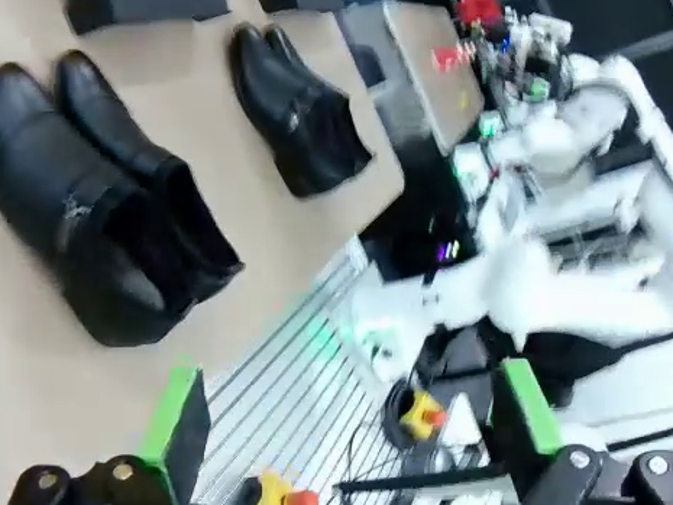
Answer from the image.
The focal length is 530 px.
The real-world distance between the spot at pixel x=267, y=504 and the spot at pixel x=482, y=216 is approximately 65 inches.
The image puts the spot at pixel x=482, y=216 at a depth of 81 inches.
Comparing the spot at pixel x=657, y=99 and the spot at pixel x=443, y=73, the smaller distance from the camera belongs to the spot at pixel x=443, y=73.
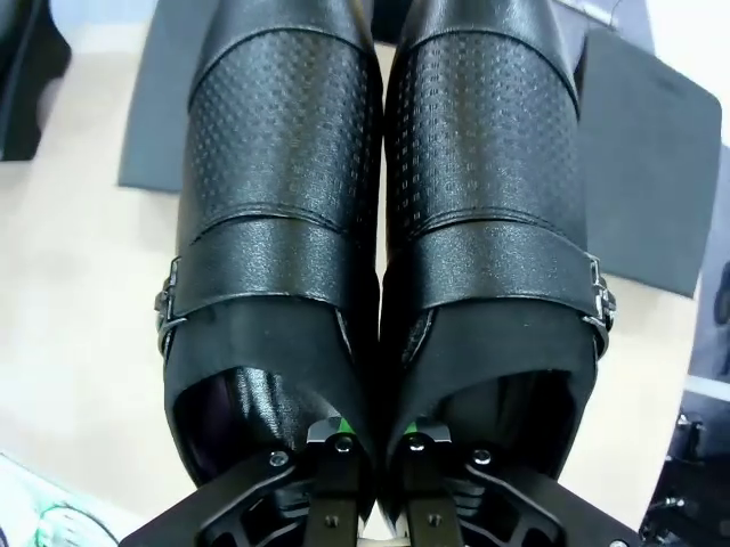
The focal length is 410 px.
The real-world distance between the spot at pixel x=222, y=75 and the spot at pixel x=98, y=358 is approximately 16 inches.
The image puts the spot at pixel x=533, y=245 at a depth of 4 inches.
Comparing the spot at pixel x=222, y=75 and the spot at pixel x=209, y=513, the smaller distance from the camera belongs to the spot at pixel x=209, y=513.
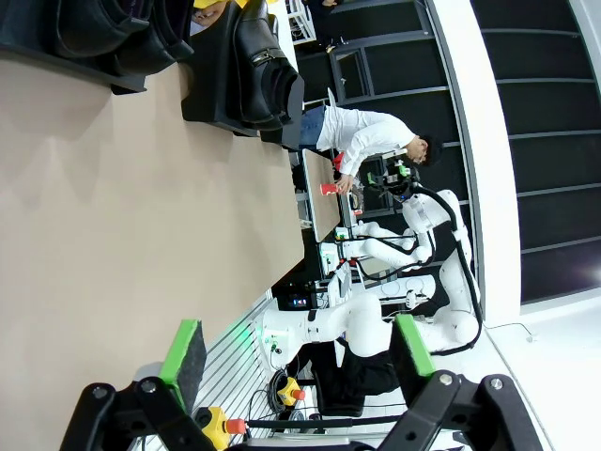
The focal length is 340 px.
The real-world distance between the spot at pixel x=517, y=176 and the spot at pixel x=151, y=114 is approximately 179 inches.
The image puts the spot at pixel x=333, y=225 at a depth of 109 inches.
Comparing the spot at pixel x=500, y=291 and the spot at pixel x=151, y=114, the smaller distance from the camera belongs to the spot at pixel x=151, y=114.
